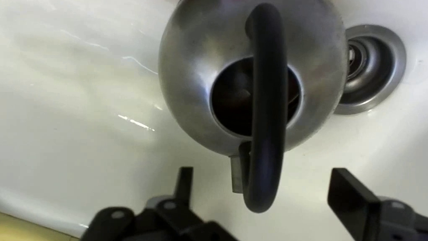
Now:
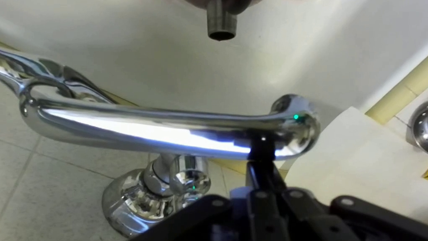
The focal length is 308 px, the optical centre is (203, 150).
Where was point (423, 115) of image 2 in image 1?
out of view
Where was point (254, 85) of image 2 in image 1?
[299, 199]
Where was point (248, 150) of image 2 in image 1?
moved
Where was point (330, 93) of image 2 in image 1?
hidden
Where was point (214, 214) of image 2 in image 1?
on the gripper
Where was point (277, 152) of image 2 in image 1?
moved
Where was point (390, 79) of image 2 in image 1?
out of view
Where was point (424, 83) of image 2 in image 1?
out of view
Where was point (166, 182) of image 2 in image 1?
out of view
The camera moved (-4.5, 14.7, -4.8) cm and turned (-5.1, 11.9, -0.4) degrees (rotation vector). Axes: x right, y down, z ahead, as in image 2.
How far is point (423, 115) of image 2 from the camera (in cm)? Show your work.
Same point in image 1: out of view, so can't triangulate
Depth ≈ 39.8 cm
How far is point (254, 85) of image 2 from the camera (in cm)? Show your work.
Same point in image 1: (299, 199)
Lens distortion: small
Without the rotation = (299, 199) rotated by (5.1, -11.9, 0.4) degrees = (231, 170)
Disparity in y = 170 − 85 = 85 px
Pixels from centre = 170 − 150 = 20 px
Depth = (focal length × move down − pixels from centre × move ahead) ÷ disparity = (308 × 14.7 − 20 × (-4.8)) ÷ 85 = (4527.6 − (-96)) ÷ 85 = 4623.6 ÷ 85 = 54.4 cm
